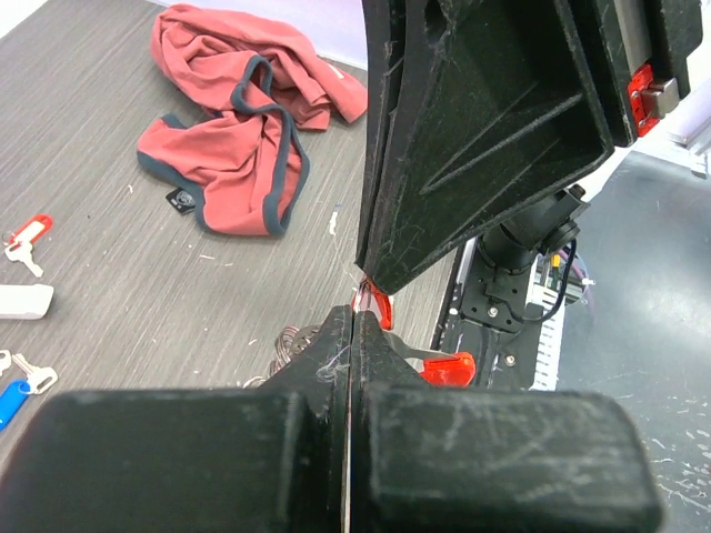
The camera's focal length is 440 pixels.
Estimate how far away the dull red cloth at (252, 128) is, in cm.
57.8
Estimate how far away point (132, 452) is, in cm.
3.2
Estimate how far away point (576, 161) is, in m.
0.13
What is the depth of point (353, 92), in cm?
57.8
